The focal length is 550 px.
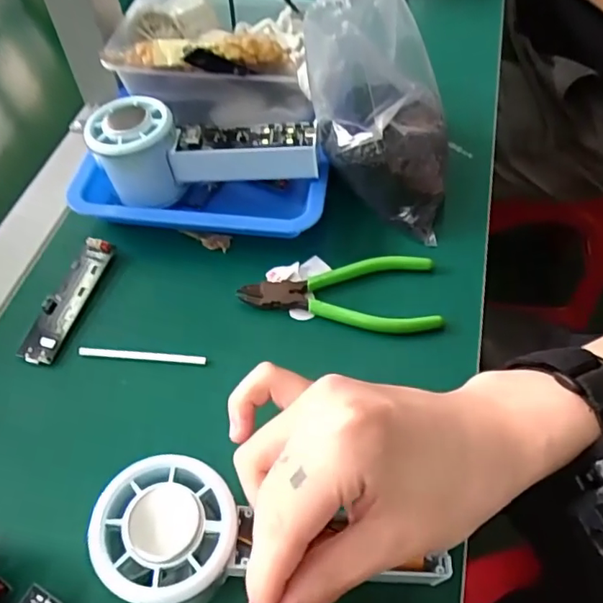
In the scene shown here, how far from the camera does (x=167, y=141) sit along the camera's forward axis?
364 millimetres

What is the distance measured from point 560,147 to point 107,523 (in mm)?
681

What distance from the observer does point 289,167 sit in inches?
14.53

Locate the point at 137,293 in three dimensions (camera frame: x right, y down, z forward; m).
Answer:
(-0.108, -0.005, 0.365)

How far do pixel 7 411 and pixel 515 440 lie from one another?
0.27 meters

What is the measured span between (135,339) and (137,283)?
0.05 m

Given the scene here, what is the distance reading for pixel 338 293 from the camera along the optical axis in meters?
0.36

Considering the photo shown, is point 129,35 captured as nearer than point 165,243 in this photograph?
No

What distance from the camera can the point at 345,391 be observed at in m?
0.21

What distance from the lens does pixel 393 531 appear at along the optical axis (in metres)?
0.20

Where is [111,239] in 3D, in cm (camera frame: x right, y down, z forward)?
(-13.3, -4.3, 38.7)

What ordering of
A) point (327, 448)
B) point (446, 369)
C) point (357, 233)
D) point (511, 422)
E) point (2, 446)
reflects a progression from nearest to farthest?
1. point (327, 448)
2. point (511, 422)
3. point (2, 446)
4. point (446, 369)
5. point (357, 233)

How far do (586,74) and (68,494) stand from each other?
2.230 feet

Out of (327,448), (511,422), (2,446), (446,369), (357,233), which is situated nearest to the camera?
(327,448)

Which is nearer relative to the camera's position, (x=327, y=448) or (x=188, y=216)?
(x=327, y=448)

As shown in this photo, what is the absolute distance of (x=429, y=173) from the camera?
1.225 feet

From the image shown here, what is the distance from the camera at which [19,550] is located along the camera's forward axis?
0.27 meters

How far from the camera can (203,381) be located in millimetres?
328

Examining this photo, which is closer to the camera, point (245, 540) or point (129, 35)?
point (245, 540)

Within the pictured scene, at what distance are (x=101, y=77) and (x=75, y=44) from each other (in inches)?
1.12

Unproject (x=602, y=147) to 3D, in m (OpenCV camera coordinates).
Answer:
(0.375, -0.191, 0.691)

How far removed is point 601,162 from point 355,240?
0.49 m

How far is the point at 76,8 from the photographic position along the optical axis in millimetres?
398
